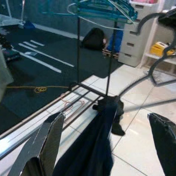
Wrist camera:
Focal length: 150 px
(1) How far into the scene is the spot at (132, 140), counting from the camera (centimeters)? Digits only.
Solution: 103.2
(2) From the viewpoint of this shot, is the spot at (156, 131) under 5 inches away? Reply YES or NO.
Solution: YES
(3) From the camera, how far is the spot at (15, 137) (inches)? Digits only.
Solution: 38.3
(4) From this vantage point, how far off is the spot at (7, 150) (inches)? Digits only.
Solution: 34.5
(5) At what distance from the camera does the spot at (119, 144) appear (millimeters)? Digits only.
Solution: 995
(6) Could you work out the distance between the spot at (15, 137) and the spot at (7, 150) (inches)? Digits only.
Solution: 4.1
